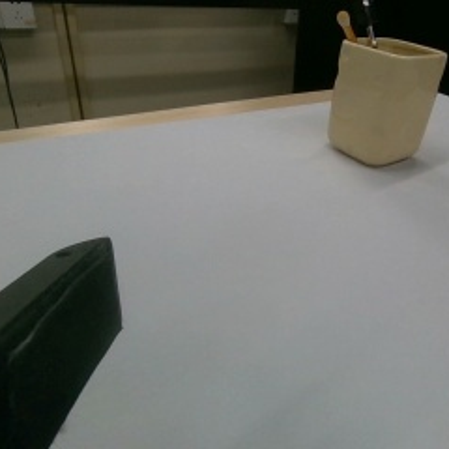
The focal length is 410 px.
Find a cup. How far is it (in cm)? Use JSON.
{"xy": [388, 79], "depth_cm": 36.5}
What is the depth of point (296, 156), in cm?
42.3
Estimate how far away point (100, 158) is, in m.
0.377
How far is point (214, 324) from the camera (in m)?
0.224
